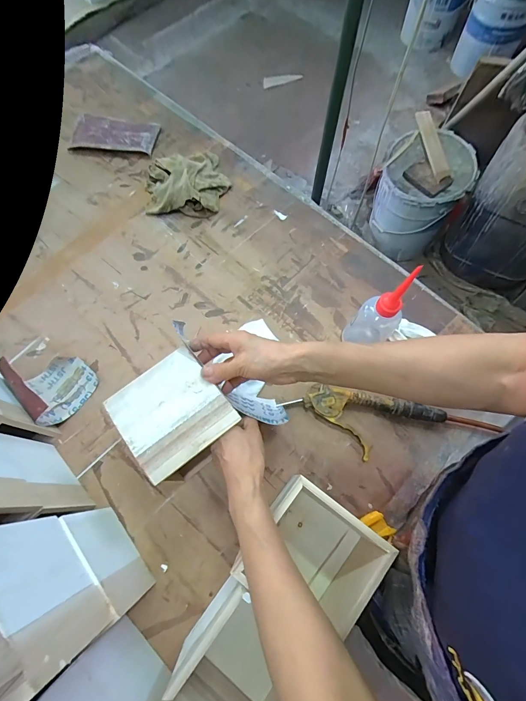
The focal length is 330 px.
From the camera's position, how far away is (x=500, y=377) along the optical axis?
0.286m

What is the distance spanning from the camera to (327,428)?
0.480m

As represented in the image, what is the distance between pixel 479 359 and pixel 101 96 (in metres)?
0.895

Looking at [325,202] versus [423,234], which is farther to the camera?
[325,202]

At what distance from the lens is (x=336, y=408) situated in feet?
1.560

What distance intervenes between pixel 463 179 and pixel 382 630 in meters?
1.333

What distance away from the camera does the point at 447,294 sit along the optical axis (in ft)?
4.514

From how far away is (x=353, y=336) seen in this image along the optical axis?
20.63 inches

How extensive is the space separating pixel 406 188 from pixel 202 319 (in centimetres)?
98.5

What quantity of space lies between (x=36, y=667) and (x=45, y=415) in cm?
33.2

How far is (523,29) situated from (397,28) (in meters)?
0.695

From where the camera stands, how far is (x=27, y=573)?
23.3 cm

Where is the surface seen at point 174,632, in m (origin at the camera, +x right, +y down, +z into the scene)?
(-0.112, 0.357, 0.380)

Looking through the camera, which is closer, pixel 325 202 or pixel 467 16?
pixel 325 202

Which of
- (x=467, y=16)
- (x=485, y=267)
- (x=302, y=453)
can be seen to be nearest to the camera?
(x=302, y=453)

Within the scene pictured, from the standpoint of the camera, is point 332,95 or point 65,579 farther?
point 332,95

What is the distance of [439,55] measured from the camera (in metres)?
1.979

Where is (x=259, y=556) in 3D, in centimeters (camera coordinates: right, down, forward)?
(-0.3, 17.2, 25.8)

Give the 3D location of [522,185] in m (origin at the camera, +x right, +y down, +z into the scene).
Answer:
(0.725, -0.455, 1.001)

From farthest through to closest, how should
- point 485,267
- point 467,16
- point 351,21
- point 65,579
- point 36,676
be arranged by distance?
point 467,16
point 485,267
point 351,21
point 65,579
point 36,676

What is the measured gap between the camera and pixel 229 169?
0.674 meters

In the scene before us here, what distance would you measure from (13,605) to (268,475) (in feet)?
1.009

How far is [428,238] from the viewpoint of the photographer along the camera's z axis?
1.327 m
